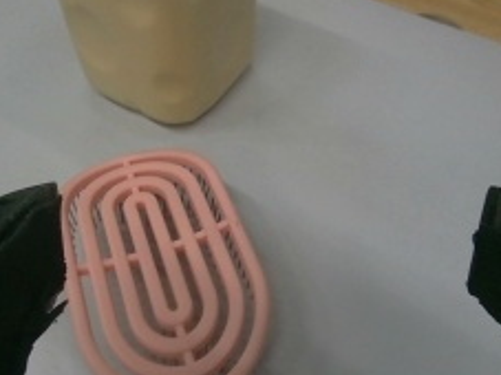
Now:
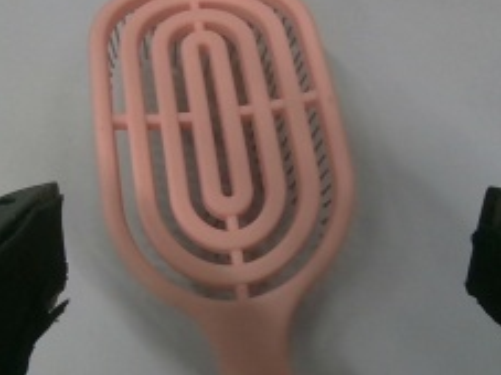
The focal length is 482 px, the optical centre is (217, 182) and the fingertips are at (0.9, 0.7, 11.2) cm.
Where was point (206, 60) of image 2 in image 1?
[143, 213]
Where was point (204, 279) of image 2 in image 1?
out of view
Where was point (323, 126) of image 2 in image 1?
[234, 244]
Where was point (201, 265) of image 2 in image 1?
[160, 369]
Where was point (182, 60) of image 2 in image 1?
[125, 216]
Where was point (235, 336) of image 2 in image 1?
out of view
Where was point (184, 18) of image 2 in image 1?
[123, 186]
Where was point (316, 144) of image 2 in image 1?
[233, 258]
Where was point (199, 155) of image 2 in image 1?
[147, 283]
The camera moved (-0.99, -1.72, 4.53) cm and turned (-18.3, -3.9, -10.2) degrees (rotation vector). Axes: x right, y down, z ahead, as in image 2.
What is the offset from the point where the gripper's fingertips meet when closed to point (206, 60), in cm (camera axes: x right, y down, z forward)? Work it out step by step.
Same point in image 1: (143, 213)
Lens distortion: small
Corrected for the turn = (143, 213) rotated by (18.3, 3.9, 10.2) degrees = (184, 46)
Disparity in x = 184 - 206 = -22 px
Pixels from centre = 184 - 217 = -33 px
Depth = (focal length * move right - pixels from centre * move ahead) / disparity = (482 * (-0.99) - (-33) * 4.53) / (-22) = (-477.18 - (-149.49)) / (-22) = -327.69 / (-22) = 14.9 cm
Right of the camera = (x - centre x) * depth / focal length = (206 - 217) * 14.9 / 482 = -0.3 cm
Down from the camera = (y - centre y) * depth / focal length = (60 - 182) * 14.9 / 482 = -3.8 cm
From the fingertips = (right, down, depth) - fingertips = (-0.3, -3.8, 14.9) - (0.9, 0.7, 11.2) = (-1.2, -4.5, 3.7) cm
If I closed now, would that point be between the fingertips? no
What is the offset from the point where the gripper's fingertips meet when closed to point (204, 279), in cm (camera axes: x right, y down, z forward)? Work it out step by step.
Same point in image 1: out of view, so can't triangulate
Depth: about 13.4 cm
Right of the camera = (x - centre x) * depth / focal length = (204 - 217) * 13.4 / 482 = -0.4 cm
Down from the camera = (y - centre y) * depth / focal length = (279 - 182) * 13.4 / 482 = 2.7 cm
From the fingertips = (right, down, depth) - fingertips = (-0.4, 2.7, 13.4) - (0.9, 0.7, 11.2) = (-1.3, 2.0, 2.2) cm
If I closed now, would that point be between the fingertips? no
